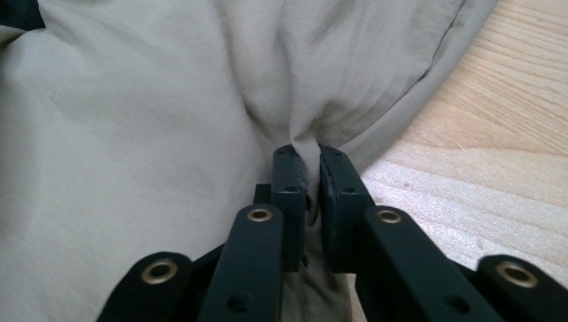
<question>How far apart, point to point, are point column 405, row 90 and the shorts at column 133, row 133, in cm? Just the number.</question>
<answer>10.0</answer>
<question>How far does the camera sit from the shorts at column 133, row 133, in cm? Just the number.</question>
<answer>10.4</answer>
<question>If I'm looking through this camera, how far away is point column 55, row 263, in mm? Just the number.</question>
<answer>84</answer>
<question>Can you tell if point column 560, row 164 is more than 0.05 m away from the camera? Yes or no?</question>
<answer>yes</answer>
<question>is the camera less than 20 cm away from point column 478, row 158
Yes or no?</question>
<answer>yes</answer>
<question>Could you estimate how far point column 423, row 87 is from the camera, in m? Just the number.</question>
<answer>0.110</answer>
